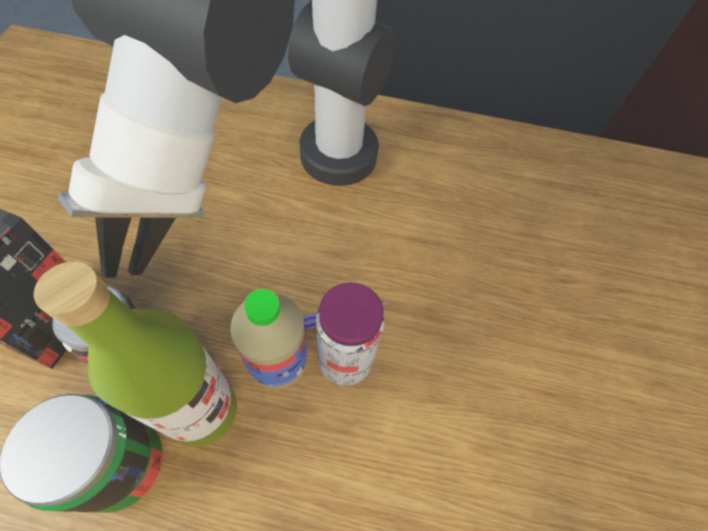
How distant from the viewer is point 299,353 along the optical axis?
17.91 inches

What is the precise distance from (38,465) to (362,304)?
0.284 metres

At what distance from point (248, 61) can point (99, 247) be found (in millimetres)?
177

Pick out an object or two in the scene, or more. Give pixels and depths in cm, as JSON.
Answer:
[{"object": "jar", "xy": [349, 332], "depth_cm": 39.7}, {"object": "bottle", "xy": [141, 357], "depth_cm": 29.4}]

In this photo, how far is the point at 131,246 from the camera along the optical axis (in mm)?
591

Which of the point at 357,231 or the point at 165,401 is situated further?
the point at 357,231

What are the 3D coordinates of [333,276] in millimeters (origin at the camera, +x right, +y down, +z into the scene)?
(-27, 14, 587)

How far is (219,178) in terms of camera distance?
0.655 m

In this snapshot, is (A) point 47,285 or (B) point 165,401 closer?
(A) point 47,285

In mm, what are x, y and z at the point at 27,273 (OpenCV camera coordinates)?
(-309, 7, 428)

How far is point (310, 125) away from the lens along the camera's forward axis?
66.9 cm

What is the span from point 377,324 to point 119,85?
0.863 feet

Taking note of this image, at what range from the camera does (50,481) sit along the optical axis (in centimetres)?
34.3

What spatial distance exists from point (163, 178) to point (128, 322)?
0.310 ft

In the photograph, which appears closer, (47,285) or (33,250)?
(47,285)

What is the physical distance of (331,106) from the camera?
563mm

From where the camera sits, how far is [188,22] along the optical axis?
0.233 m

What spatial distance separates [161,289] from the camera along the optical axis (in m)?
0.563
